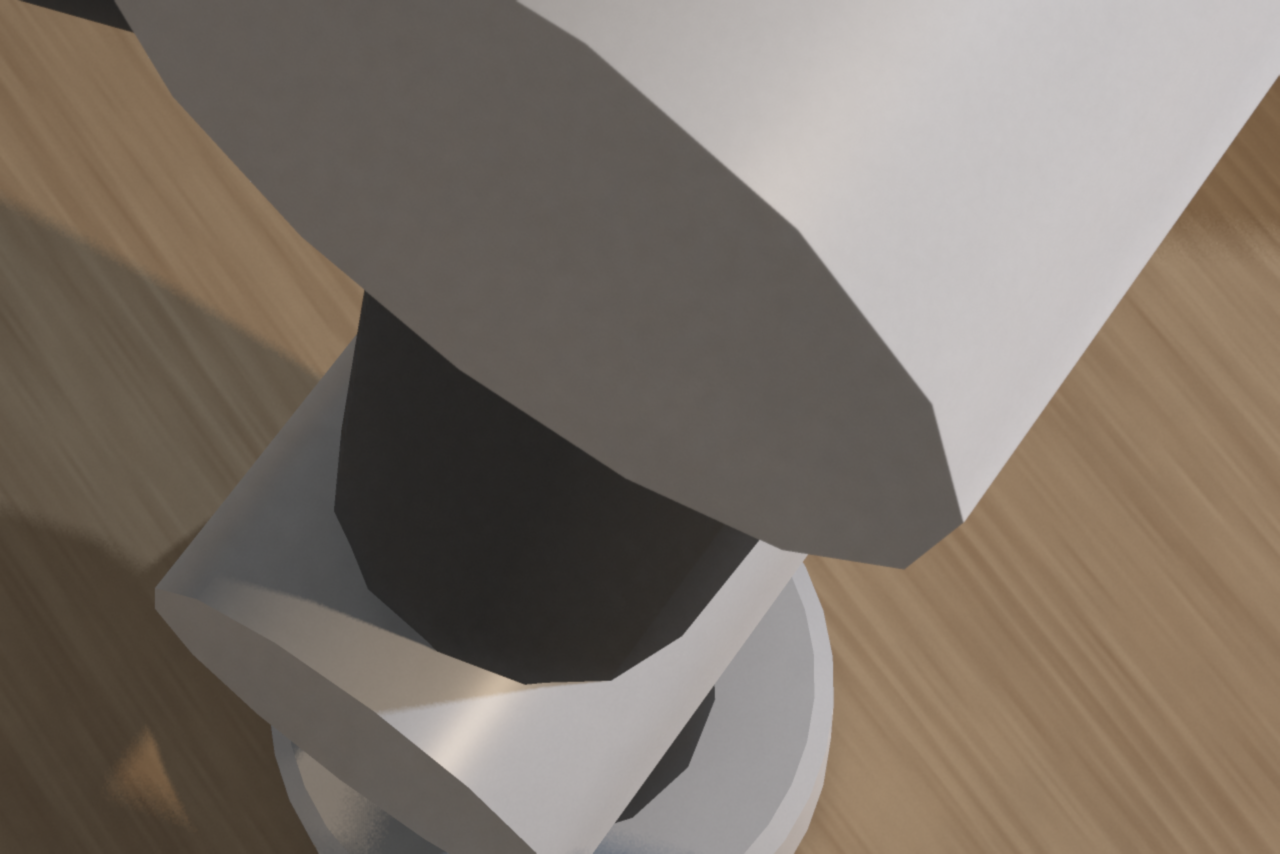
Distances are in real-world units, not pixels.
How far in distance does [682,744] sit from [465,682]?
11.5cm

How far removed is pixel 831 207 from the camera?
0.715 feet

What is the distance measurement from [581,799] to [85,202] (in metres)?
0.261

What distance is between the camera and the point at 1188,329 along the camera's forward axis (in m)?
0.692

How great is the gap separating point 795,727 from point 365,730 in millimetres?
137

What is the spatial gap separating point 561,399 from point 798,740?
1.138 feet

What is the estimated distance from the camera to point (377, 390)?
0.412 metres

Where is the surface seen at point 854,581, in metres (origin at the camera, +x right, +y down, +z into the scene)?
(0.047, 0.034, 0.673)

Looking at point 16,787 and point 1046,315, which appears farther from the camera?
point 16,787

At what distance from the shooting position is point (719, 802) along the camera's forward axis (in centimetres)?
62.0

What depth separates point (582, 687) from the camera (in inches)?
19.93

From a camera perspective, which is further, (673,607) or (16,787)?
(16,787)

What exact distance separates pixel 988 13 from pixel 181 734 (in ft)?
1.539

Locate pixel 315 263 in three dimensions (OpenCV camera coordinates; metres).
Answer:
(-0.075, -0.038, 0.706)

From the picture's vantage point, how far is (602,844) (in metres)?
0.617

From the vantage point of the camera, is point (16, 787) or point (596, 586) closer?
point (596, 586)

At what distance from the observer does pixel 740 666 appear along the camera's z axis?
24.80 inches

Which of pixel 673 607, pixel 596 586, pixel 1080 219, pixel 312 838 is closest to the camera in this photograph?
pixel 1080 219

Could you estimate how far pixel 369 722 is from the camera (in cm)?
50.3

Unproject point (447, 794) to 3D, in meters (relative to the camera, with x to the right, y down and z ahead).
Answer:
(-0.032, 0.062, 0.514)

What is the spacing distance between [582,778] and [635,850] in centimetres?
11.0

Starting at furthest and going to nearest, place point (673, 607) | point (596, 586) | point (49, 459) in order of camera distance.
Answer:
1. point (49, 459)
2. point (673, 607)
3. point (596, 586)

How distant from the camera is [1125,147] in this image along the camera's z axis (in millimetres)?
237
